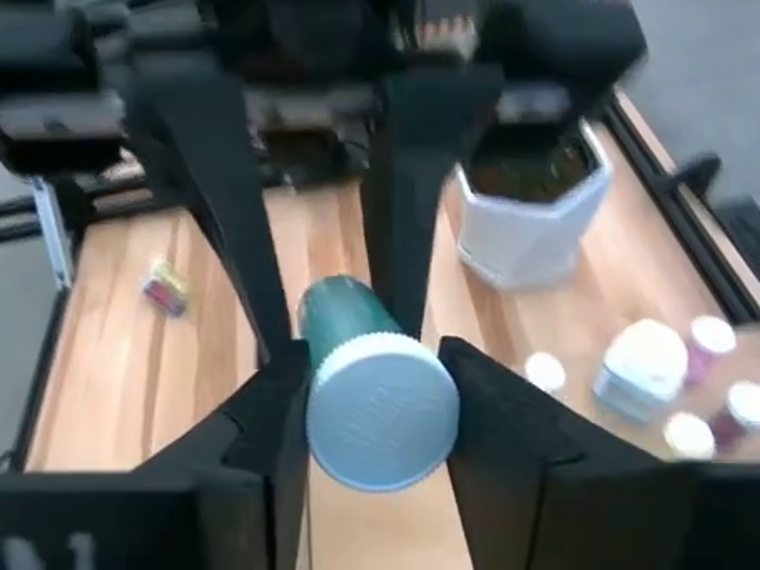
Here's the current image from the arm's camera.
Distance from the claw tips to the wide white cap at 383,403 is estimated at 2.3 centimetres.
